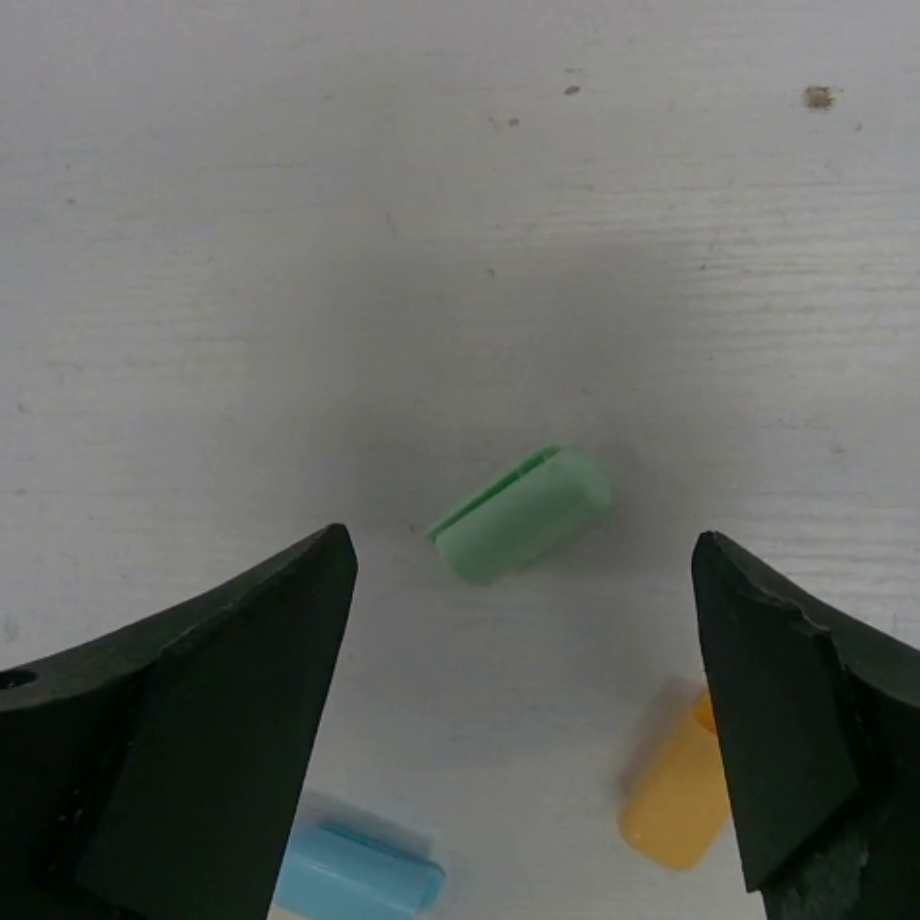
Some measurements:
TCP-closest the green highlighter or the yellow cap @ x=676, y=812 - the green highlighter
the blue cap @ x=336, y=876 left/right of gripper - left
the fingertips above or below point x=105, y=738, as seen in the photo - above
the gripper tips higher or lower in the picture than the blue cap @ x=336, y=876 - higher
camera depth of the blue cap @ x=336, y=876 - 0.199 m
